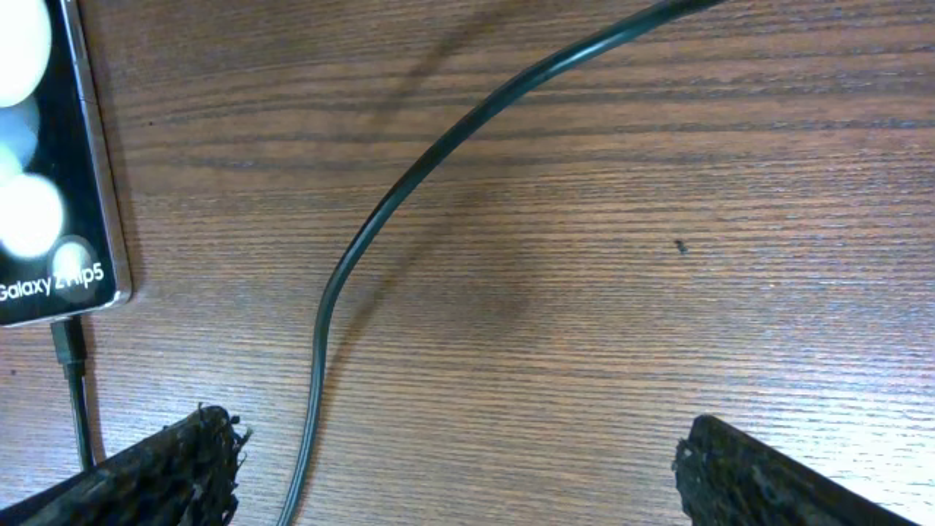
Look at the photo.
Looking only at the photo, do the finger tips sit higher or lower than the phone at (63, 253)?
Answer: lower
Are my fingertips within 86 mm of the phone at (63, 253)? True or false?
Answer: false
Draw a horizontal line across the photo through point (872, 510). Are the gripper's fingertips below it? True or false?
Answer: false
